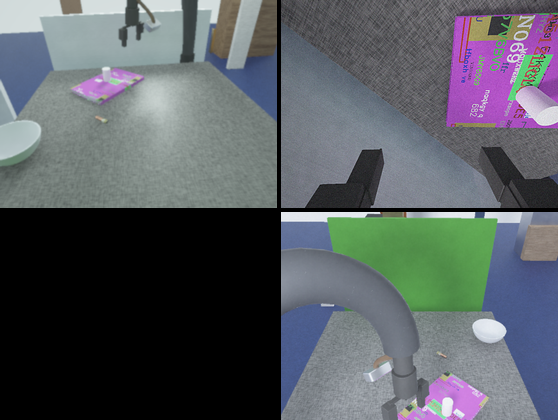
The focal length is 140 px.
Out of the spot at <419, 91> and the spot at <459, 46>, which is closer in? -> The spot at <459, 46>.
Does the cylinder at <539, 105> fall at a range of less than 10cm from the camera? -> No.
Does the book at <503, 68> sit beyond the 46cm mark from the camera? -> No.
